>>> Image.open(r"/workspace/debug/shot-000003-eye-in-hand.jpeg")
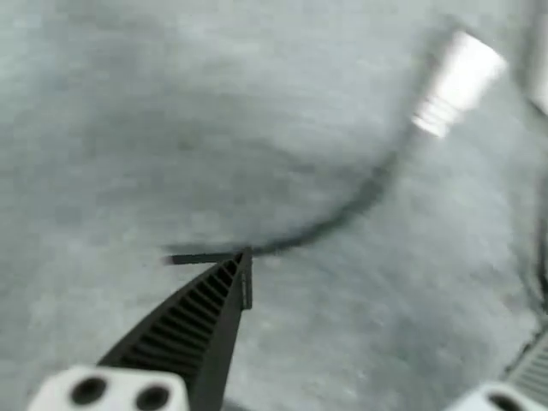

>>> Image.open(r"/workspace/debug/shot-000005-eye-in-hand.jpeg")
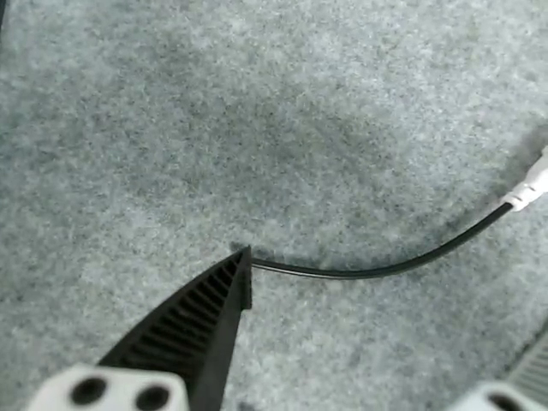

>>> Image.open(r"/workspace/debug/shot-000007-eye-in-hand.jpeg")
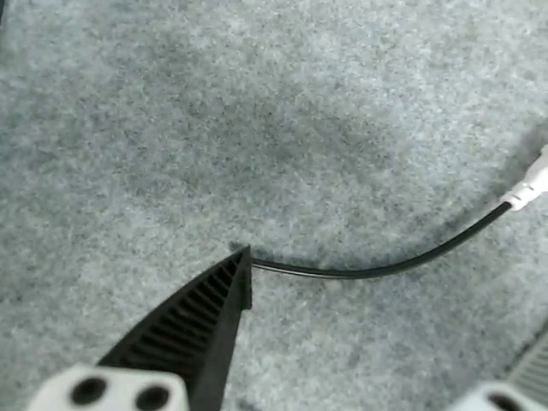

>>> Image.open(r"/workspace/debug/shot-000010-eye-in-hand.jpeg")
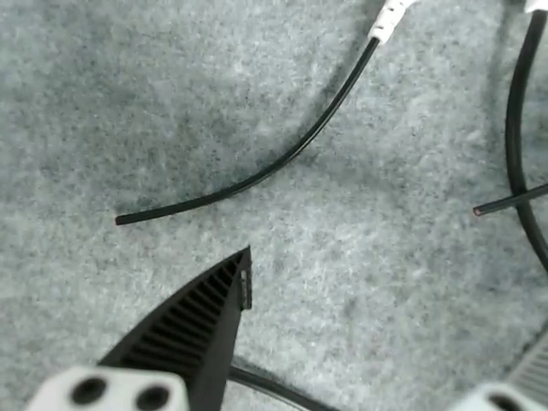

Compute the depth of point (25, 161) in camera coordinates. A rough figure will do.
16 centimetres
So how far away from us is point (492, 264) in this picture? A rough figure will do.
15 centimetres
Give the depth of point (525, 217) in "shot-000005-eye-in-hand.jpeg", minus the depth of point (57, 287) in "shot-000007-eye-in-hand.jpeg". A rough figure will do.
2 centimetres
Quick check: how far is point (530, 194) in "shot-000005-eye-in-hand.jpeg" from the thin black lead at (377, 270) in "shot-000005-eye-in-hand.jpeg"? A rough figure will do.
7 centimetres
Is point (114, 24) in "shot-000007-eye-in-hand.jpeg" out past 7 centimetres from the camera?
Yes
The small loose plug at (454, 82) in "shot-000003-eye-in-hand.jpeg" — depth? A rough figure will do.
16 centimetres
